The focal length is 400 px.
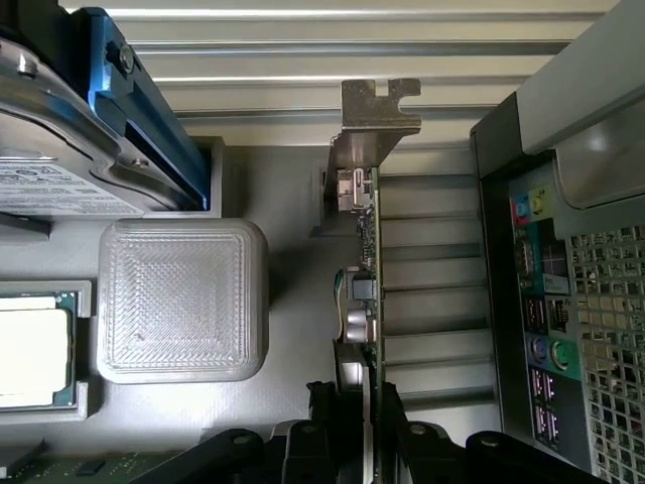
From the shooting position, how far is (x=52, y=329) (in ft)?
0.598

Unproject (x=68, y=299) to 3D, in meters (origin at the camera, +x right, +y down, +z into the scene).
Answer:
(-0.121, 0.025, 0.187)

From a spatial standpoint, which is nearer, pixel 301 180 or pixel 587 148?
pixel 587 148

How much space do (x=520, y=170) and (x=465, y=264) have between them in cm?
5.9

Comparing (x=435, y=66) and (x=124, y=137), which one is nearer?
(x=124, y=137)

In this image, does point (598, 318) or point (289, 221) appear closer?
point (598, 318)

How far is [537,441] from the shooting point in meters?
0.194

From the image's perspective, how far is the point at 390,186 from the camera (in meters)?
0.223

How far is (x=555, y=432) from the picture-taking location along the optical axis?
0.181m

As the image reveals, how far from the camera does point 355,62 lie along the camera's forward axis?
229 mm

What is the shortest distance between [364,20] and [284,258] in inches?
5.82

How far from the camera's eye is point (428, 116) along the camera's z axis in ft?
0.750

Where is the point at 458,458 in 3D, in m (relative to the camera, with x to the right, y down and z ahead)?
(0.032, 0.049, 0.091)

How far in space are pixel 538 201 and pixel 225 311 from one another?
0.170m

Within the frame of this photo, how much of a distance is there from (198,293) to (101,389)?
169mm

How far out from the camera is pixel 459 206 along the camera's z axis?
22.5 cm

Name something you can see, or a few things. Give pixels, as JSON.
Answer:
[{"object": "gpu", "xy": [365, 252]}]

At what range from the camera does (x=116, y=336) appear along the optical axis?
6.5 cm
